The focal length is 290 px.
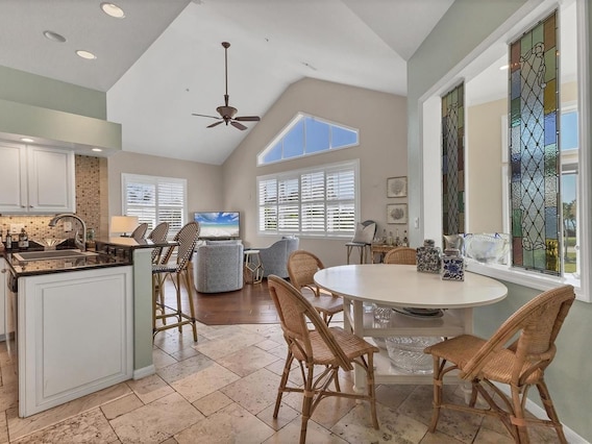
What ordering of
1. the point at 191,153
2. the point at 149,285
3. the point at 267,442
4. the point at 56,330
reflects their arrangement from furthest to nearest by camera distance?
the point at 191,153 > the point at 149,285 > the point at 56,330 > the point at 267,442

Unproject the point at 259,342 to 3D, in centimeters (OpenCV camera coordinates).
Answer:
(-37, 121, 296)

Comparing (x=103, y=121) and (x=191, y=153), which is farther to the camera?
(x=191, y=153)

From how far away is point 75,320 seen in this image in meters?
2.03

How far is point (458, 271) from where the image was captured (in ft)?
6.51

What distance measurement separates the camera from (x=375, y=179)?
18.5 feet

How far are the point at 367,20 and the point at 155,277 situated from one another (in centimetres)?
343

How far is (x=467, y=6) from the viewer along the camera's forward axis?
2351 mm

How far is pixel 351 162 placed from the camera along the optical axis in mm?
5996

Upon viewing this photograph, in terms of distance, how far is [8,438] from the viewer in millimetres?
1678

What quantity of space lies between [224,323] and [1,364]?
6.37 feet

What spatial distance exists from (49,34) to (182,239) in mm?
2172

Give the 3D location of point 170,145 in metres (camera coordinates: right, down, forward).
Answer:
(-3.19, -1.95, 7.52)

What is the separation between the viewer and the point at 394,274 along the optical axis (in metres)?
2.18

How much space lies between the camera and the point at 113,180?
699cm

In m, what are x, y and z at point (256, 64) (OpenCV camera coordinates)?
(-0.79, -3.18, 5.95)

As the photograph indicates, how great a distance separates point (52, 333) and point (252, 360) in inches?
57.3

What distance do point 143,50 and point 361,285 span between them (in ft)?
10.5

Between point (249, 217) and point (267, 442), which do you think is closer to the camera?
point (267, 442)

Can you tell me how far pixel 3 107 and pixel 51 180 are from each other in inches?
31.6

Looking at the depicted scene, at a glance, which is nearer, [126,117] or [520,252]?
[520,252]

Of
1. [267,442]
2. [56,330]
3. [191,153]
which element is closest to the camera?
[267,442]

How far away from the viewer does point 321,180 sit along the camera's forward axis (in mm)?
6644
